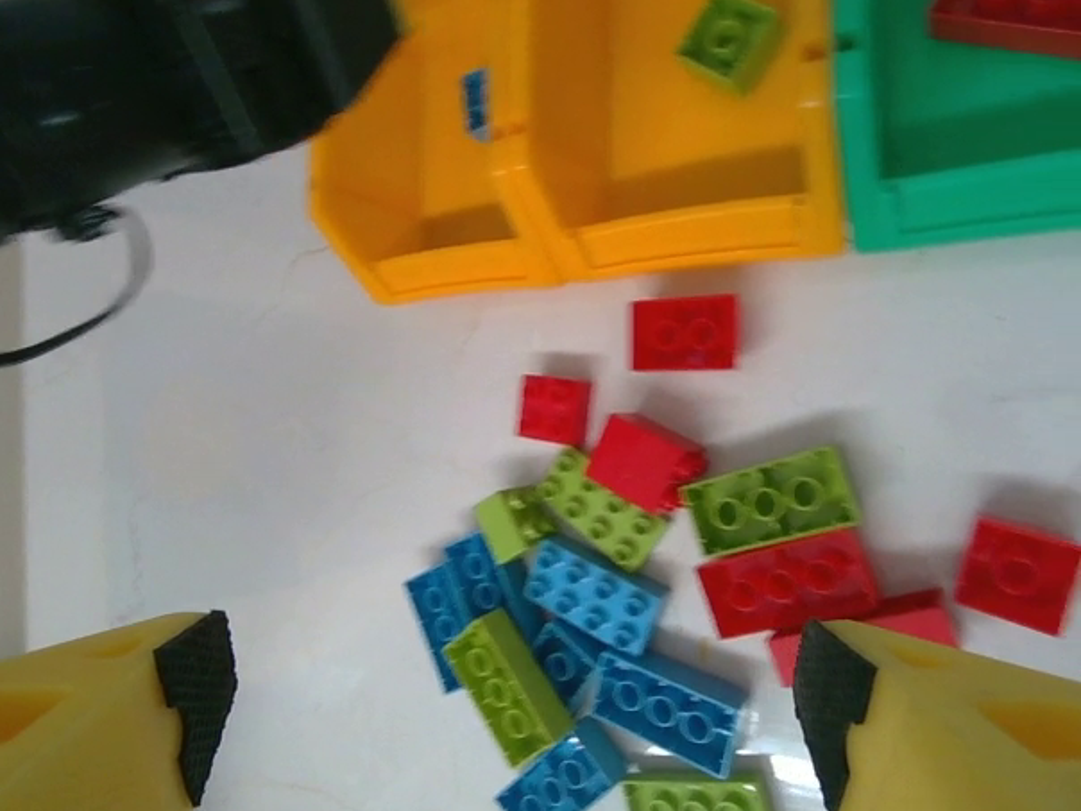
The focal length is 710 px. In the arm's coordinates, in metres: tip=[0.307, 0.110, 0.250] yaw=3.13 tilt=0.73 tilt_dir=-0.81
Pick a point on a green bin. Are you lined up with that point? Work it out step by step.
Green bin: at (938, 203)
Where the gripper would land if lowered vertically: (807, 498)
Gap right in the image ≈ 0.047 m
Gap up in the image ≈ 0.105 m
Image right, in the arm's axes = (cos(yaw), sin(yaw)) = (cos(3.13), sin(3.13)) = (-1.000, 0.012)
Image up, in the arm's axes = (-sin(yaw), cos(yaw)) = (-0.012, -1.000)
Move = gap right × image right + gap up × image up = 0.047 × (-1.000, 0.012) + 0.105 × (-0.012, -1.000) = (-0.048, -0.104) m
Target = tip + move = (0.307, 0.110) + (-0.048, -0.104) = (0.259, 0.006) m
Length of the move = √((-0.048)² + (-0.104)²) = 0.115 m
Lined up (within 0.02 m)? 0.115 ≥ 0.02, so no
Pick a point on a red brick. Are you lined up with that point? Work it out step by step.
Red brick: at (1010, 4)
Where the gripper would land if lowered vertically: (807, 498)
Gap right in the image ≈ 0.069 m
Gap up in the image ≈ 0.175 m
Image right, in the arm's axes = (cos(yaw), sin(yaw)) = (cos(3.13), sin(3.13)) = (-1.000, 0.012)
Image up, in the arm's axes = (-sin(yaw), cos(yaw)) = (-0.012, -1.000)
Move = gap right × image right + gap up × image up = 0.069 × (-1.000, 0.012) + 0.175 × (-0.012, -1.000) = (-0.071, -0.174) m
Target = tip + move = (0.307, 0.110) + (-0.071, -0.174) = (0.236, -0.064) m
Length of the move = √((-0.071)² + (-0.174)²) = 0.188 m
Lined up (within 0.02 m)? 0.188 ≥ 0.02, so no
